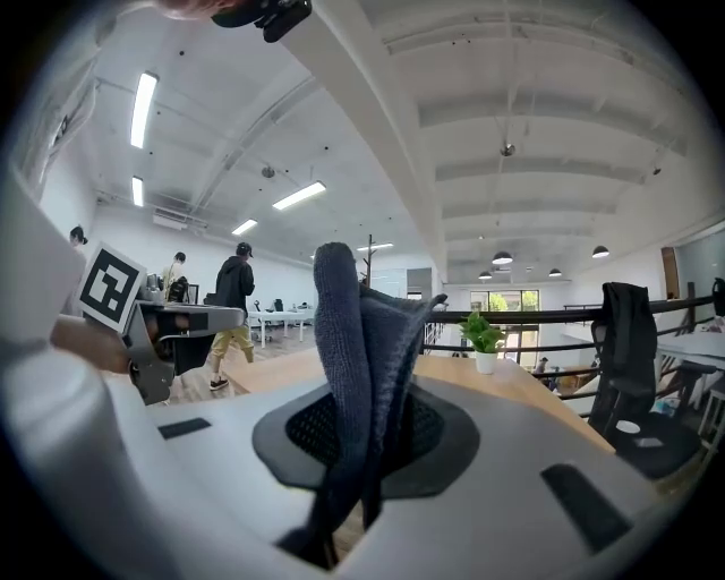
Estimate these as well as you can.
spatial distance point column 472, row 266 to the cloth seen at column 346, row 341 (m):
7.3
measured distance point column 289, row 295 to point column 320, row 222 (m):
3.0
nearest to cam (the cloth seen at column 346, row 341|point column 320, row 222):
cloth seen at column 346, row 341
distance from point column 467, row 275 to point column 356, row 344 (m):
7.2
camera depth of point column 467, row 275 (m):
6.1
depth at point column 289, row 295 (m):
6.3
